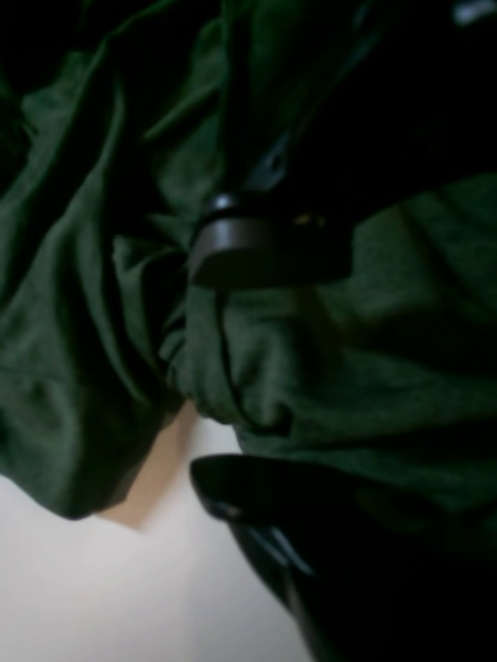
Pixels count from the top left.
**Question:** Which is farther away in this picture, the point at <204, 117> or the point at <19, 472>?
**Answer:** the point at <204, 117>

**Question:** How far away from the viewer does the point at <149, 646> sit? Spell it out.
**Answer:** one hundred thirty-seven millimetres

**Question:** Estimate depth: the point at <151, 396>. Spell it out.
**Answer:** one hundred forty-seven millimetres

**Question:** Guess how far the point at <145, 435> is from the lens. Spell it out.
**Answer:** one hundred fifty-four millimetres

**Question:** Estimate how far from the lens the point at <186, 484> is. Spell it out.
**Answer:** one hundred fifty millimetres

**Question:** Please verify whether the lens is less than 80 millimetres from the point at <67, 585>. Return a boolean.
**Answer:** false

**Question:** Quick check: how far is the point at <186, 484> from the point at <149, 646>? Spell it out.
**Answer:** sixty-three millimetres

